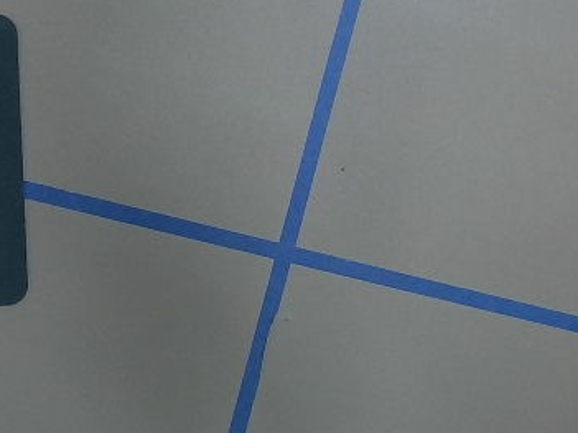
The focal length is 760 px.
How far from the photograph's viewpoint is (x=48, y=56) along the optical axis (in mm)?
432

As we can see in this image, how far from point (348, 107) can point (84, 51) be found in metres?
0.156

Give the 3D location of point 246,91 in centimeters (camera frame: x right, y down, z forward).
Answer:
(-2.5, -7.4, 44.3)

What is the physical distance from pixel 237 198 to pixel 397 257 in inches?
4.04

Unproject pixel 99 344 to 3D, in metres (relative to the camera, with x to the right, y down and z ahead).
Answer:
(-0.110, 0.074, 0.448)

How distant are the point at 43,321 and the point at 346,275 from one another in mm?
178

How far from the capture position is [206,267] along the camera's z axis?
45.0 centimetres

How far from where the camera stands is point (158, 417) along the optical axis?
1.493ft

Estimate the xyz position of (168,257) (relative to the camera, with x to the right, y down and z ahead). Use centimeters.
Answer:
(-7.0, 2.4, 44.8)

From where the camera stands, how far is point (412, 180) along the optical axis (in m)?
0.456

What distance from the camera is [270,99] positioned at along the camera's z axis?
445mm

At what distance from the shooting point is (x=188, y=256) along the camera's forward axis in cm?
44.9

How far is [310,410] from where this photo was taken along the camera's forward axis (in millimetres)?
463

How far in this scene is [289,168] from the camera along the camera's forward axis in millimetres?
449

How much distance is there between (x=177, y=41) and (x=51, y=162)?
100 millimetres

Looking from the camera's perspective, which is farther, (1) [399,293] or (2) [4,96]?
(1) [399,293]

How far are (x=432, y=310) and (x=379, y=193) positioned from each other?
79 mm

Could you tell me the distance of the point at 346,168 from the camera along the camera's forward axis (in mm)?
452

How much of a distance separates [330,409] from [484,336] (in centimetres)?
10.4
